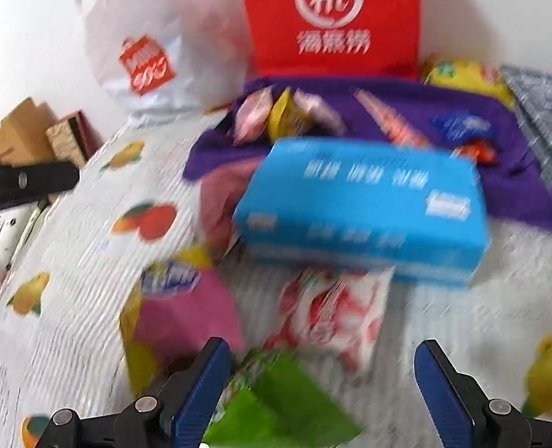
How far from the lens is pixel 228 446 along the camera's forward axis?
0.450 ft

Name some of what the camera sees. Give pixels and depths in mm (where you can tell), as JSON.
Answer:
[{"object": "green snack packet", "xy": [280, 411]}, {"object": "red-and-white strawberry-print packet", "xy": [335, 313], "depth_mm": 176}]

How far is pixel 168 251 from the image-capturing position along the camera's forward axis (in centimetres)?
26.6

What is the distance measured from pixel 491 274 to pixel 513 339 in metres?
0.053

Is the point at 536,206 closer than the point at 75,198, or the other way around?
the point at 536,206

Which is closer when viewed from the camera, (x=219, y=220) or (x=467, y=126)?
(x=219, y=220)

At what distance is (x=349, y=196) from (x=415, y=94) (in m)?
0.270

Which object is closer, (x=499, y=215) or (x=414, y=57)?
(x=499, y=215)

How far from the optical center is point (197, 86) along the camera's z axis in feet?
1.392

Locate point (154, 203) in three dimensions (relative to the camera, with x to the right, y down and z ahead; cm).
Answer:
(-13.3, -2.5, 32.2)

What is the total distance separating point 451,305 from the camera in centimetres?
17.7

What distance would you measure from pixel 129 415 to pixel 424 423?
5.84 inches

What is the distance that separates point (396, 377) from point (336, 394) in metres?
0.037

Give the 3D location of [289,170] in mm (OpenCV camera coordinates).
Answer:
(8, -36, 209)

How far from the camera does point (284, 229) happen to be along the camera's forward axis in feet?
0.620

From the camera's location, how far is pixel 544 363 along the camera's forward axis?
0.128 metres

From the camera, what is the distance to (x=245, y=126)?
0.316 metres

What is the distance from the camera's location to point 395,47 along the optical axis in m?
0.332
